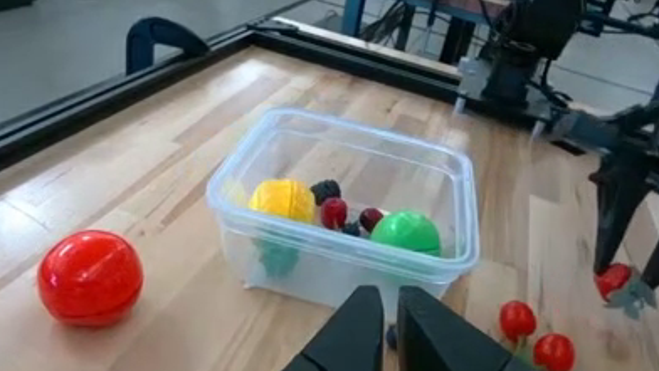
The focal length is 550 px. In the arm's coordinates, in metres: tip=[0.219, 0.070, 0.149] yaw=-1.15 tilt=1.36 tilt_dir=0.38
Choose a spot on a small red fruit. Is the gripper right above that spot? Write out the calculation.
Small red fruit: pixel (518, 323)
Spot straight below the gripper: below the image
Offset right in the image: about 0.135 m
Offset up in the image: about 0.191 m
Image right, in the arm's axes = (cos(yaw), sin(yaw)) = (cos(-1.15), sin(-1.15)) = (0.408, -0.913)
Image up, in the arm's axes = (-sin(yaw), cos(yaw)) = (0.913, 0.408)
Move = offset right * image right + offset up * image up = 0.135 * (0.408, -0.913) + 0.191 * (0.913, 0.408) = (0.229, -0.045) m
Goal = tip + move = (0.219, 0.070) + (0.229, -0.045) = (0.448, 0.025) m
Distance to move = sqrt(0.229^2 + (-0.045)^2) = 0.233 m
Lined up (within 0.02 m)? 0.233 >= 0.02, so no
